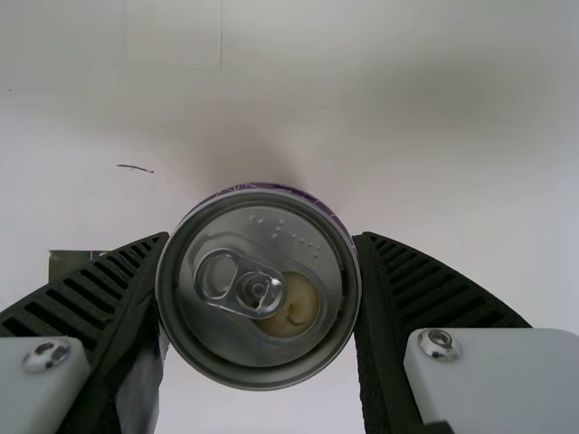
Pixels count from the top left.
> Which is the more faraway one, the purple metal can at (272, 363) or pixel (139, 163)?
pixel (139, 163)
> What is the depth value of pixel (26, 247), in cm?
about 22.7 centimetres
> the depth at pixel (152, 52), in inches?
about 9.2 inches
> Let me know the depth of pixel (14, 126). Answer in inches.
about 8.8 inches
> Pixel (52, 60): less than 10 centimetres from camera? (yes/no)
no
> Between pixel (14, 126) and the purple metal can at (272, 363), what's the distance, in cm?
about 23.1 centimetres
